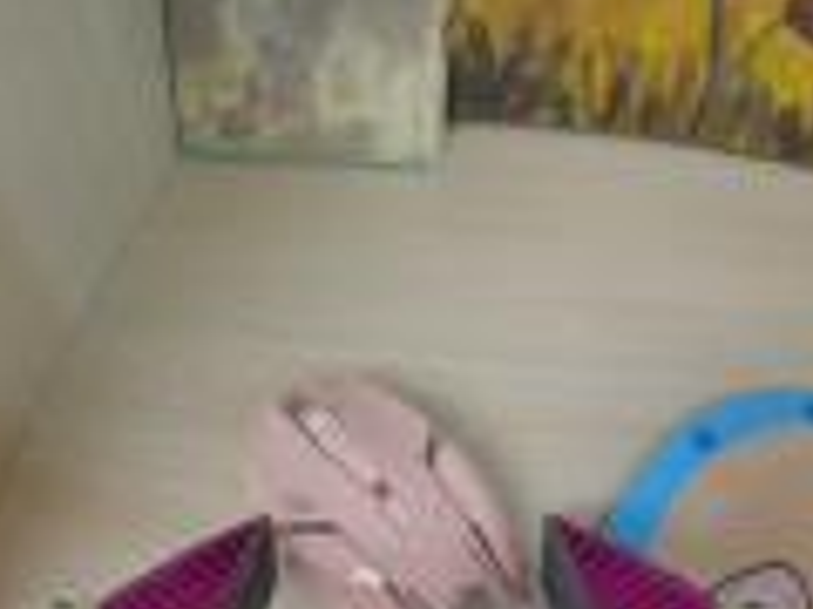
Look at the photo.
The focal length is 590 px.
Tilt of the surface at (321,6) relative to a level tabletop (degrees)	77
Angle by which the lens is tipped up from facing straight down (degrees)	41
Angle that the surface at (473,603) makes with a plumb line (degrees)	63
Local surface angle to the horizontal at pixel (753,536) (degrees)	0
